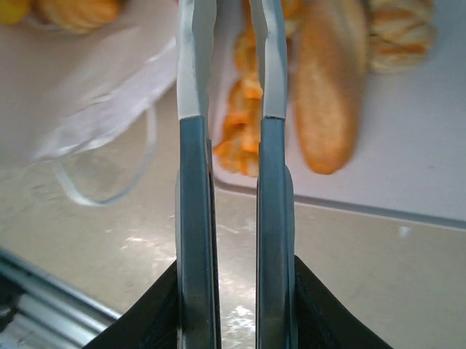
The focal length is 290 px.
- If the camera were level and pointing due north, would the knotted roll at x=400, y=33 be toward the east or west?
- east
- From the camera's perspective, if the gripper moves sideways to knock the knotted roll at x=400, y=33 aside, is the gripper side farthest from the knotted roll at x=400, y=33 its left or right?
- left
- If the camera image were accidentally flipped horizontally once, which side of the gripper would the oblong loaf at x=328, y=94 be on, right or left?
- left
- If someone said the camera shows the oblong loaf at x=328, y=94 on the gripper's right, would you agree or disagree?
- agree
